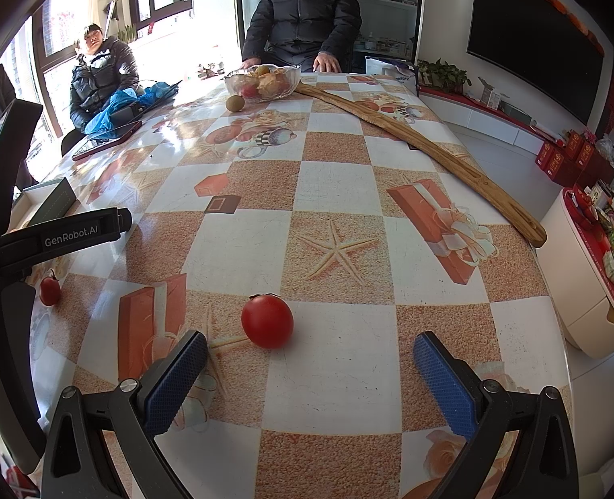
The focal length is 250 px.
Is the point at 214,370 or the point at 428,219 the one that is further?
the point at 428,219

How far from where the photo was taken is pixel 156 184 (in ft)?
0.648

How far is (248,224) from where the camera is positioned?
160 millimetres

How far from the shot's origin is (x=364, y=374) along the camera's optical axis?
0.329 feet

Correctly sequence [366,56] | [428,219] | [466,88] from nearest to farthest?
[428,219] < [366,56] < [466,88]

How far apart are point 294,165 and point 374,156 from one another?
0.075 m

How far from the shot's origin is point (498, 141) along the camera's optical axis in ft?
4.925

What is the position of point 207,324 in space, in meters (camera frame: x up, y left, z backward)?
(-0.038, 0.051, -0.116)

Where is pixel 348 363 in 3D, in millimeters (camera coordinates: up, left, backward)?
(-52, -19, -104)

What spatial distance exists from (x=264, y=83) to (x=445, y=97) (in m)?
1.768

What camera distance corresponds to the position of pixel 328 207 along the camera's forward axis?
169 mm

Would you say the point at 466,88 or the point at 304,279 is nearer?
the point at 304,279

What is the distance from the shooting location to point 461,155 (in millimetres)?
217

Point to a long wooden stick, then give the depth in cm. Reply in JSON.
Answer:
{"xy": [428, 145], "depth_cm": 21.2}

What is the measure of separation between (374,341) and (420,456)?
0.206ft

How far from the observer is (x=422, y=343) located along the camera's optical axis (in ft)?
0.315

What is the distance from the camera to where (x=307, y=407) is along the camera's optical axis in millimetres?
91

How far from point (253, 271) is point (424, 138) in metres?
0.216

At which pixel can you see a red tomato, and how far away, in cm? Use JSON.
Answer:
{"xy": [267, 322], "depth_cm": 9.9}
